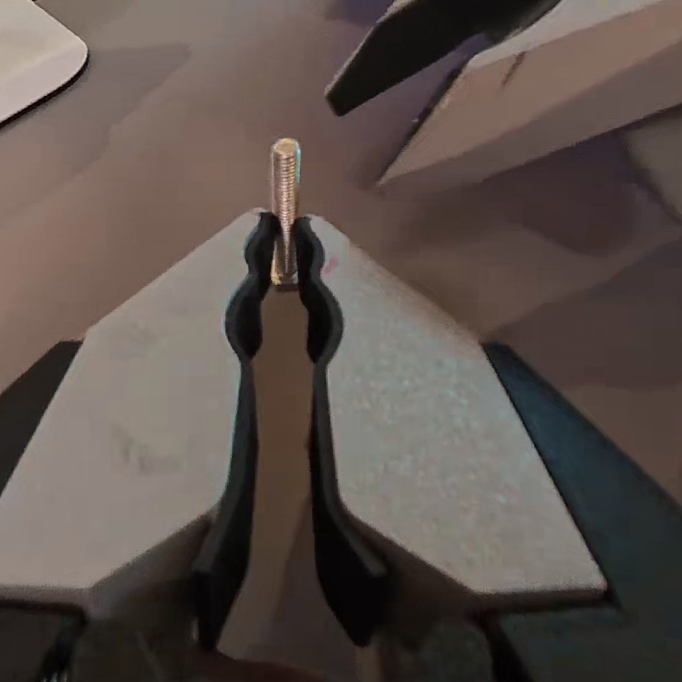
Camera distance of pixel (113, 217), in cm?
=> Maybe 26.2 cm.
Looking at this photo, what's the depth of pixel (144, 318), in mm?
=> Estimated at 98 mm.
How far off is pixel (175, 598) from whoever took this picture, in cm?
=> About 7.1 cm.
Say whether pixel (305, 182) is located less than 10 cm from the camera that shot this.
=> No.
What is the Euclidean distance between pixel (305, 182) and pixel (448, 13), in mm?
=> Approximately 120 mm.
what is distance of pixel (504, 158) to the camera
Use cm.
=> Depth: 11.5 cm.
